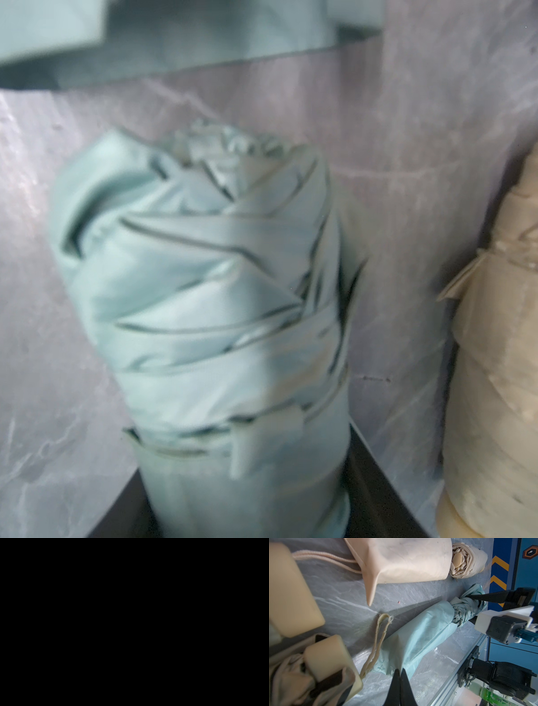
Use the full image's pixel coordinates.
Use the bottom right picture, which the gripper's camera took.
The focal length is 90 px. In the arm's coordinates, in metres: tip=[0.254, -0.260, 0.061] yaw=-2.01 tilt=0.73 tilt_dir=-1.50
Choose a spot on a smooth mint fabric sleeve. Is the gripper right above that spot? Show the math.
Smooth mint fabric sleeve: pixel (414, 636)
Where the gripper would land: (384, 659)
Gap right in the image ≈ 0.035 m
Gap up in the image ≈ 0.025 m
Image right, in the arm's axes = (cos(yaw), sin(yaw)) = (cos(-2.01), sin(-2.01)) = (-0.425, -0.905)
Image up, in the arm's axes = (-sin(yaw), cos(yaw)) = (0.905, -0.425)
Move = gap right × image right + gap up × image up = 0.035 × (-0.425, -0.905) + 0.025 × (0.905, -0.425) = (0.008, -0.042) m
Target = tip + move = (0.254, -0.260) + (0.008, -0.042) = (0.262, -0.302) m
Length of the move = √(0.008² + (-0.042)²) = 0.043 m
Lined up (within 0.02 m)? 0.043 ≥ 0.02, so no
